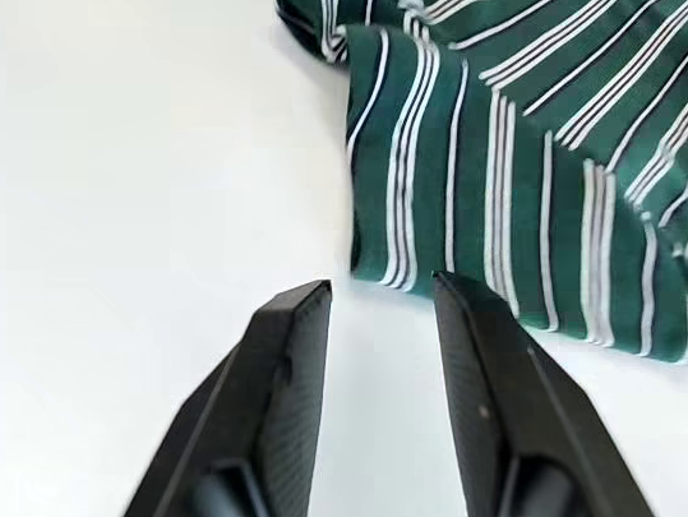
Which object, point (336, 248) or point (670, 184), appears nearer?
point (336, 248)

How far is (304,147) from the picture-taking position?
16.4 centimetres

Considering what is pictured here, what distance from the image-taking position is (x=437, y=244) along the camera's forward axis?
0.161 meters

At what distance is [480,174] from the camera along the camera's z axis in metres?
0.173

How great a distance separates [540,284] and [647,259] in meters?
0.057

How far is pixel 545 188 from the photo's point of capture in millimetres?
180

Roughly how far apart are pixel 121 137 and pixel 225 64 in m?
0.053

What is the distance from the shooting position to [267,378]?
0.195 feet

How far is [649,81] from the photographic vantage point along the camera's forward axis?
0.231 meters

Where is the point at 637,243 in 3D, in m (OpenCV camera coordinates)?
(0.138, -0.007, 0.181)

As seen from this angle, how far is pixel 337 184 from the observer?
0.534 feet

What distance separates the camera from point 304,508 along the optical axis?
6.9 cm

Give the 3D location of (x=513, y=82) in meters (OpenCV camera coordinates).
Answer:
(0.088, -0.091, 0.203)

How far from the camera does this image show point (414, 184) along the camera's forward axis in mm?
165

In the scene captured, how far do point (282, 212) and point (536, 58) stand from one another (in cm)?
16.7

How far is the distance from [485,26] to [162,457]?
0.778ft

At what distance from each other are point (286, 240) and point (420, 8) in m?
0.142

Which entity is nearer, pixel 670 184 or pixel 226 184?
pixel 226 184

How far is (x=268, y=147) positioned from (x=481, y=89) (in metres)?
0.105

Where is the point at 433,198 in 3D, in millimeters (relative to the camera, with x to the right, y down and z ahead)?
(38, -26, 166)

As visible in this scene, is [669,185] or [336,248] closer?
[336,248]
